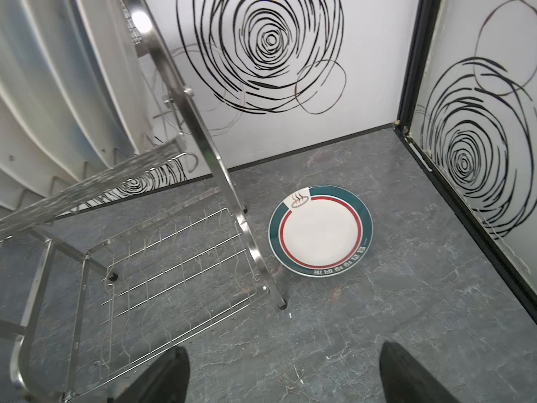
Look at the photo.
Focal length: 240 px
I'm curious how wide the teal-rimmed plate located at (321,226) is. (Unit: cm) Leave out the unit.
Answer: 19.8
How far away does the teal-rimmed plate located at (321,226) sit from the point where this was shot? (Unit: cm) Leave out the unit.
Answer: 48.9
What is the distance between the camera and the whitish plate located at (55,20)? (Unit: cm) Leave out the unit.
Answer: 13.6
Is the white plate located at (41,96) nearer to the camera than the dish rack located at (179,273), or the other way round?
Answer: white plate
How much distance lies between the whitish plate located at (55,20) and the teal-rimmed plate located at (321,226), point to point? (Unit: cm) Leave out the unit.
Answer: 42.5
